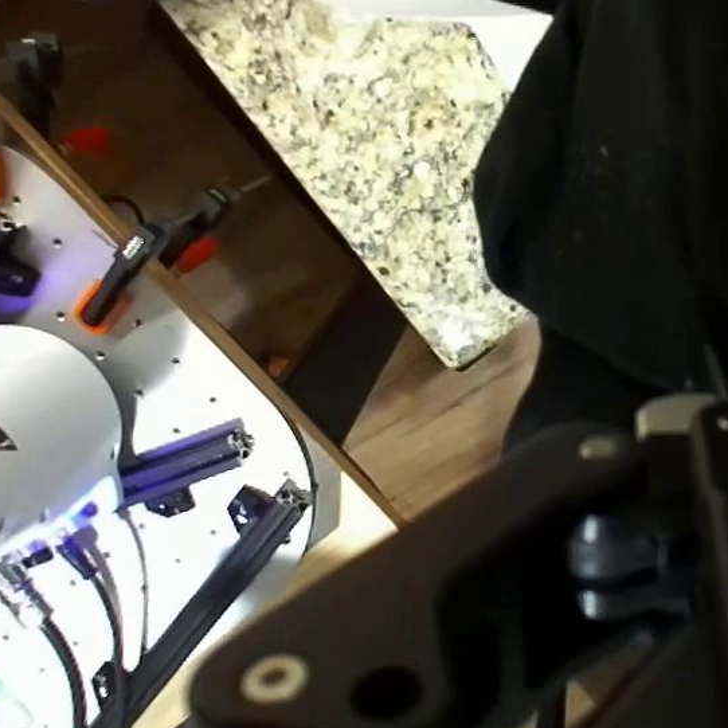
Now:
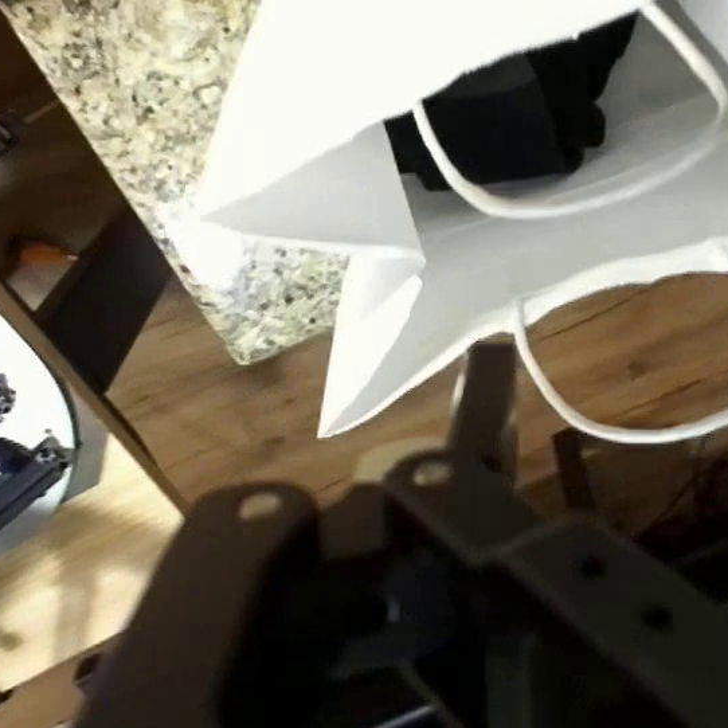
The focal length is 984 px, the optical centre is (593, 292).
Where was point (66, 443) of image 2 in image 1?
[303, 486]
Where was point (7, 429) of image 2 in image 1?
[249, 475]
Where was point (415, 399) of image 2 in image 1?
hidden
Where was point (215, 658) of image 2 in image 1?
on the gripper
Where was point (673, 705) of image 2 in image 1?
on the gripper
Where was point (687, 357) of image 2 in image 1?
out of view
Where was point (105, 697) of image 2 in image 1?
on the gripper
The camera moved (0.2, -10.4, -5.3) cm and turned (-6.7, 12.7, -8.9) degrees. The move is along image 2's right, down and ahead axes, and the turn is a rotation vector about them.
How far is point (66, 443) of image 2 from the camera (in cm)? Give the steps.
In image 1: (303, 486)
Lens distortion: small
Without the rotation = (303, 486) rotated by (6.7, -12.7, 8.9) degrees = (31, 313)
Shift in y = 313 - 443 = -130 px
Pixels from centre = 313 - 292 = 21 px
Depth = (focal length * move down - pixels from centre * move ahead) / shift = (984 * (-10.4) - 21 * (-5.3)) / (-130) = (-10233.6 - (-111.3)) / (-130) = -10122.3 / (-130) = 77.9 cm
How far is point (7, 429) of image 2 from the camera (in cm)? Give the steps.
In image 1: (249, 475)
Lens distortion: small
Without the rotation = (249, 475) rotated by (6.7, -12.7, 8.9) degrees = (-33, 293)
Shift in y = 293 - 429 = -136 px
Pixels from centre = 293 - 292 = 1 px
Depth = (focal length * move down - pixels from centre * move ahead) / shift = (984 * (-10.4) - 1 * (-5.3)) / (-136) = (-10233.6 - (-5.3)) / (-136) = -10228.3 / (-136) = 75.2 cm
